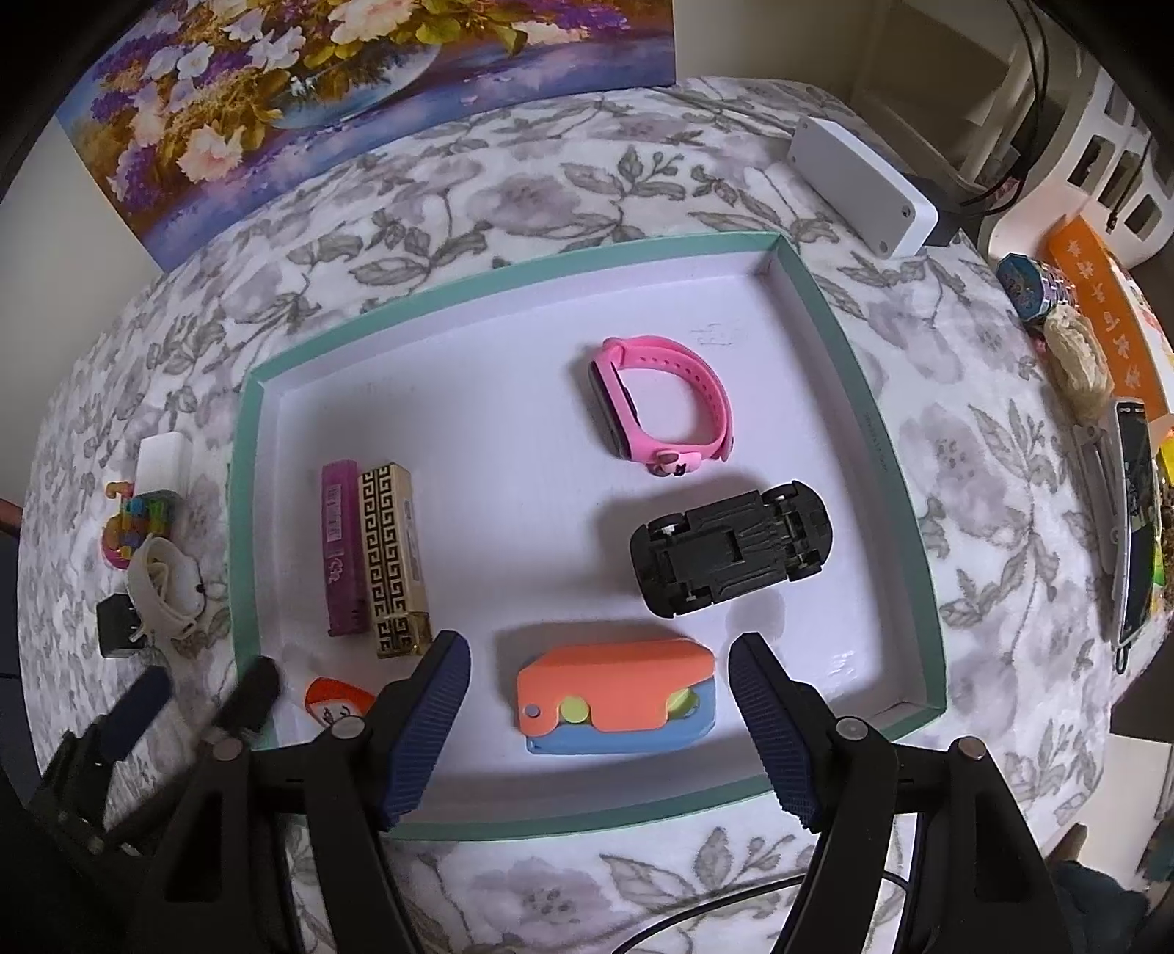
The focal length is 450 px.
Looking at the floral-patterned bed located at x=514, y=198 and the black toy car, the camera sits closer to the black toy car.
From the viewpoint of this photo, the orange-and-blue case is 144 millimeters away.
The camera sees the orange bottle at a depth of 150 millimeters.
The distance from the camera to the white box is 184 millimeters.
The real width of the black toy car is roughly 34 millimeters.
